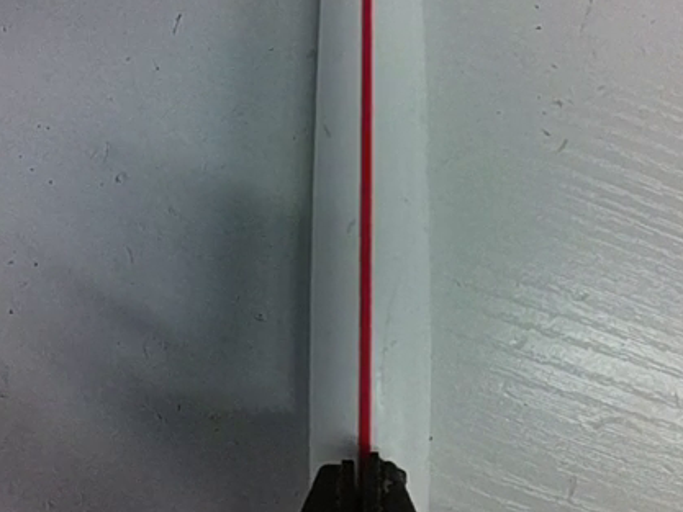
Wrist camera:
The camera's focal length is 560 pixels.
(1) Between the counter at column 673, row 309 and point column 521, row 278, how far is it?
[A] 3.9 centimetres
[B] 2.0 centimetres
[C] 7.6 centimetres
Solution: [A] 3.9 centimetres
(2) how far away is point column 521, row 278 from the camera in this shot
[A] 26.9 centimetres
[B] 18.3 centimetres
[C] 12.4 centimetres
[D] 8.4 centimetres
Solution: [C] 12.4 centimetres
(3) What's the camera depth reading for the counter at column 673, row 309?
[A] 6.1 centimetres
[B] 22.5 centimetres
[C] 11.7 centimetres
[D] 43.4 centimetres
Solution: [C] 11.7 centimetres
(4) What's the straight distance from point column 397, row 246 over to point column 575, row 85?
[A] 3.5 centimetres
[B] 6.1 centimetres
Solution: [B] 6.1 centimetres
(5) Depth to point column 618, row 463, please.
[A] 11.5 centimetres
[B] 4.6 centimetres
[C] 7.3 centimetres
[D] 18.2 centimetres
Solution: [A] 11.5 centimetres
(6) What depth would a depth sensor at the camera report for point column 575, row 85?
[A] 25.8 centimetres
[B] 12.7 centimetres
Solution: [B] 12.7 centimetres
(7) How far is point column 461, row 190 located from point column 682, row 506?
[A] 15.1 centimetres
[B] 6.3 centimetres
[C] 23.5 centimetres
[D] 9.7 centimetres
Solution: [D] 9.7 centimetres
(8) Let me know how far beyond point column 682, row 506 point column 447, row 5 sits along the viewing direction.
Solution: 2.5 centimetres
